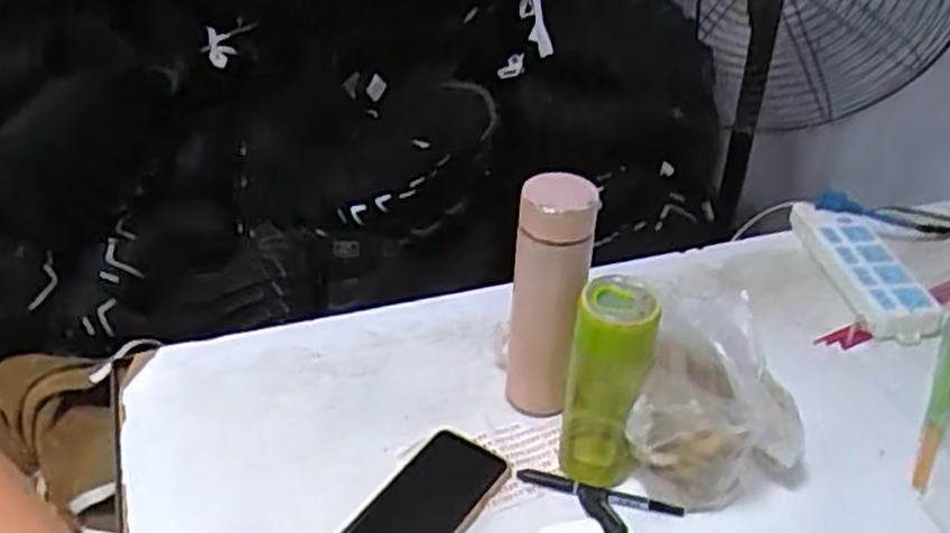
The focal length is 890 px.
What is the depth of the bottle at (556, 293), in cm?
79.7
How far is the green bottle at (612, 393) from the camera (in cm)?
74.6
